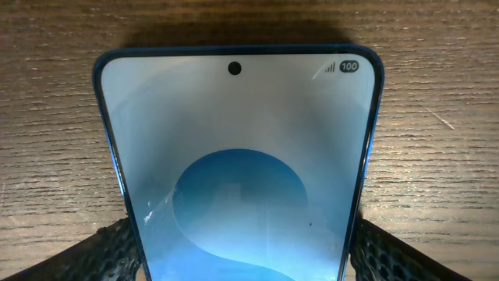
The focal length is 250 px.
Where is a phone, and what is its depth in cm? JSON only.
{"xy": [239, 122], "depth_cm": 6.8}
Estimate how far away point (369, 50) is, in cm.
6.6
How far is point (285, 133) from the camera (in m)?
0.069
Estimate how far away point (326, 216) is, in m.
0.080
